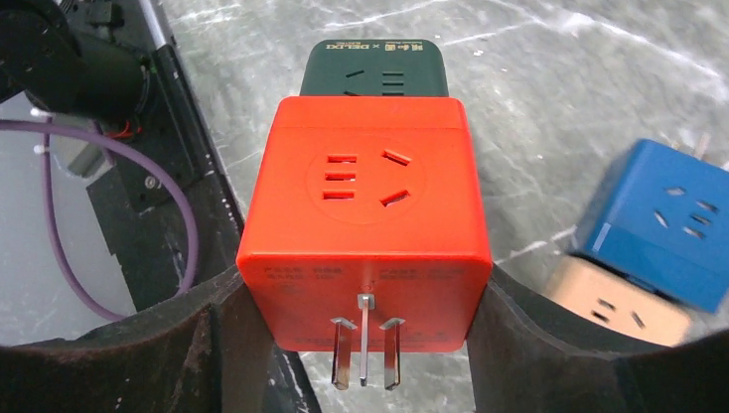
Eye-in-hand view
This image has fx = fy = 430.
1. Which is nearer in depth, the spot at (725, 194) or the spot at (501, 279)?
spot at (501, 279)
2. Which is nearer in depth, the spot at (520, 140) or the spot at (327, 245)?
spot at (327, 245)
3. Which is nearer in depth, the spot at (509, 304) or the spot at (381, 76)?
spot at (509, 304)
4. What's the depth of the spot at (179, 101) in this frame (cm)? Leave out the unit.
35
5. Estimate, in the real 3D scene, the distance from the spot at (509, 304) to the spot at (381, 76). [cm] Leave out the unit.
10
